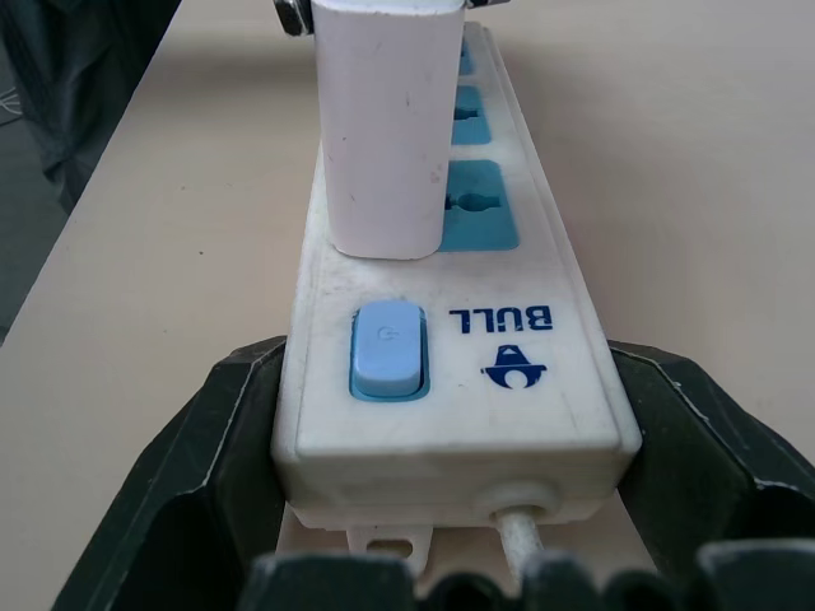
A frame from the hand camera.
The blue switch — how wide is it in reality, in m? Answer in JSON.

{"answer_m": 0.011}

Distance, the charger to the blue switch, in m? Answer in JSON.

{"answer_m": 0.035}

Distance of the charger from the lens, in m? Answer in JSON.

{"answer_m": 0.080}

